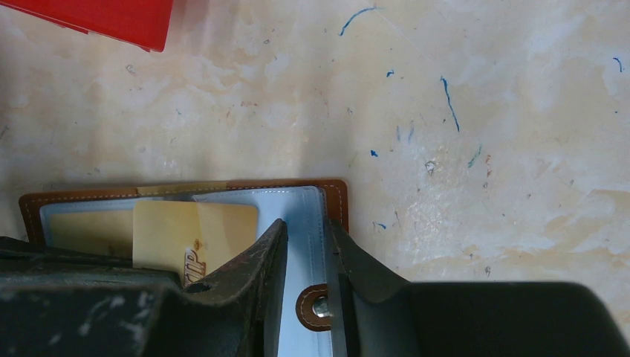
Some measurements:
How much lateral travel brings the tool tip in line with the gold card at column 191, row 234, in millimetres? left 54 millimetres
